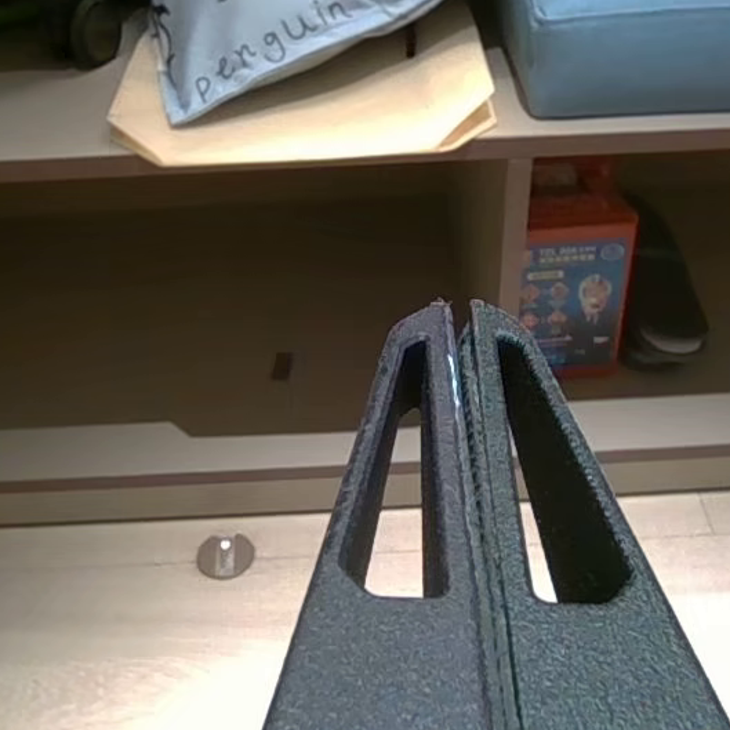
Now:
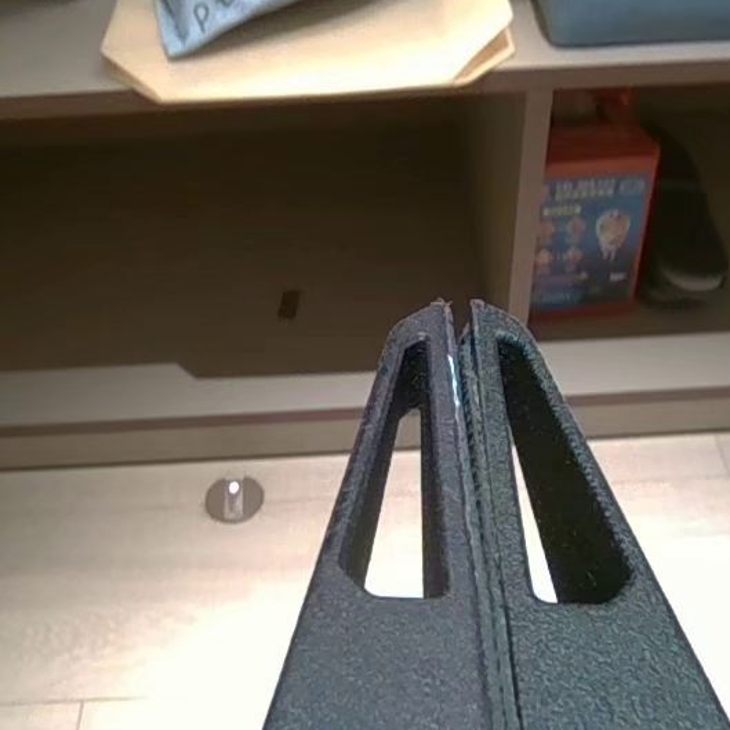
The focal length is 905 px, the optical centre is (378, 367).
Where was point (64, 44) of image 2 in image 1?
[72, 114]
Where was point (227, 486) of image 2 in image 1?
[218, 543]
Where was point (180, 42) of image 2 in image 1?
[182, 111]
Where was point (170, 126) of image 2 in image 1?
[170, 195]
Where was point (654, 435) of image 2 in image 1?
[638, 494]
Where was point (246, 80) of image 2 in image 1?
[244, 147]
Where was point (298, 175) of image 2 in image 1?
[293, 244]
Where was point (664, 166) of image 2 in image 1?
[643, 234]
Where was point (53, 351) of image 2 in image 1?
[51, 409]
